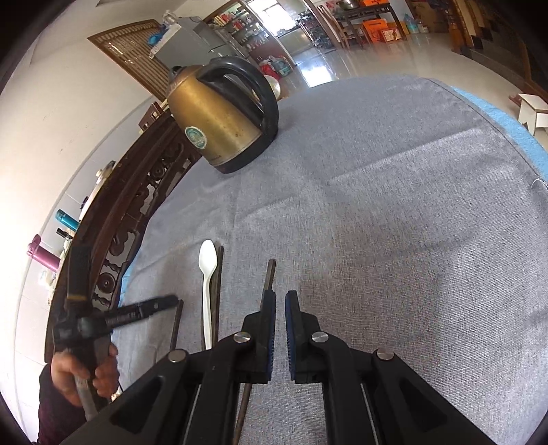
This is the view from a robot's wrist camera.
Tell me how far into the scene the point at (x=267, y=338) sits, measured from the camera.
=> 8.2 centimeters
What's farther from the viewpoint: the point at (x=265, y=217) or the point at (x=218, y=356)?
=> the point at (x=265, y=217)
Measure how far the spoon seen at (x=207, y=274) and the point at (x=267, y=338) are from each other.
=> 19.2 centimeters
